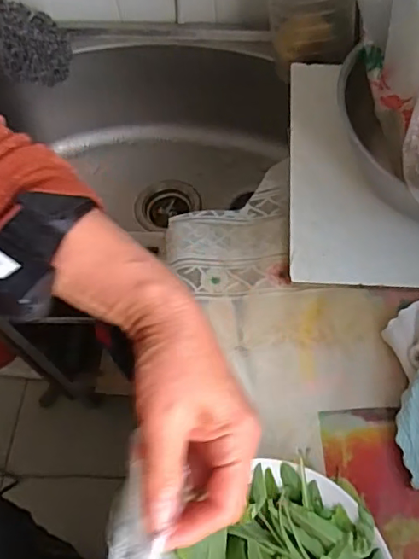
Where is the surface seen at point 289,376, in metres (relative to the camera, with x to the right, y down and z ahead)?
(0.074, 0.086, 0.475)

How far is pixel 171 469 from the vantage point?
11.05 inches

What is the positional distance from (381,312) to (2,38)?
0.60 meters

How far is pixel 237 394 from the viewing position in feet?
0.96

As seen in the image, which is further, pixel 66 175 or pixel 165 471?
pixel 66 175

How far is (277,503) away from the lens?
0.40m

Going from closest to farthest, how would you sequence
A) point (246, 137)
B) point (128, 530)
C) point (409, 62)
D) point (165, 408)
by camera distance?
point (165, 408) < point (128, 530) < point (409, 62) < point (246, 137)

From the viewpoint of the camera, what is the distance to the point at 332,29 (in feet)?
2.18

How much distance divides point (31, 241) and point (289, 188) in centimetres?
32.7

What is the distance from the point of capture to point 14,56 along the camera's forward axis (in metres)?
0.73

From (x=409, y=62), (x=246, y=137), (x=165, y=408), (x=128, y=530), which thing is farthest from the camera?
(x=246, y=137)

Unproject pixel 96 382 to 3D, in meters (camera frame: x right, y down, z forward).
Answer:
(-0.224, 0.208, 1.120)

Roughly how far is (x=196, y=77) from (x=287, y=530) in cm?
69.7

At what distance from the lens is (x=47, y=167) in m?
0.32

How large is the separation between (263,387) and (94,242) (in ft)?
0.75

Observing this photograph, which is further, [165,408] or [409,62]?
[409,62]

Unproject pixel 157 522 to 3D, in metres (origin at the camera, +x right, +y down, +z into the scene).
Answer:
(-0.025, 0.124, 0.279)

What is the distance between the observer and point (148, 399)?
0.932 feet

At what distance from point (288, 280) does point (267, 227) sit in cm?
6.9

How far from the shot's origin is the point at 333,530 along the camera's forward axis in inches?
15.23

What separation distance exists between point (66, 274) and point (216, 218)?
0.28 meters

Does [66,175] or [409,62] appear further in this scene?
[409,62]

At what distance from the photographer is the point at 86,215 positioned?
32.1cm
